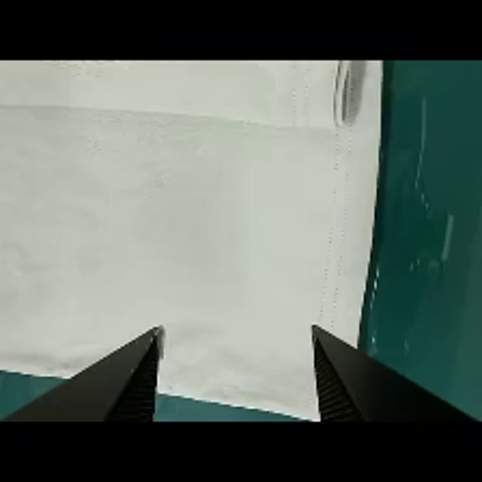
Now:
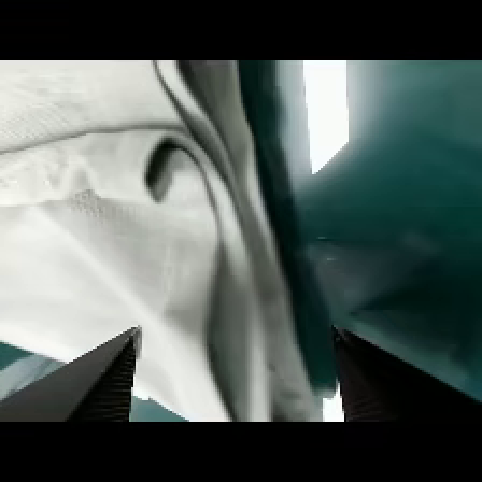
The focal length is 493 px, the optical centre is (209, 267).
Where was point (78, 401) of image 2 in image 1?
on the gripper
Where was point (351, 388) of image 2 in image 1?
on the gripper
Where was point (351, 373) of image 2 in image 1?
on the gripper
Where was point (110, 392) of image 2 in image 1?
on the gripper
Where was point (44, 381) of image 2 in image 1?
on the gripper
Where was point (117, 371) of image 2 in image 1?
on the gripper
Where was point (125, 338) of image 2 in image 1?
on the gripper
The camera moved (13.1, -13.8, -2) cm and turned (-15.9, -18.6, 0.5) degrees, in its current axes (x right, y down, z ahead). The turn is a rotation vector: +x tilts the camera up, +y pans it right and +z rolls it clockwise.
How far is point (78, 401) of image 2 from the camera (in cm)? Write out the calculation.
Same point in image 1: it moves with the camera, so can't triangulate
Depth by eye ≈ 11.7 cm
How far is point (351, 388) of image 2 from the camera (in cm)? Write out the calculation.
Same point in image 1: it moves with the camera, so can't triangulate
Depth by eye ≈ 14.6 cm
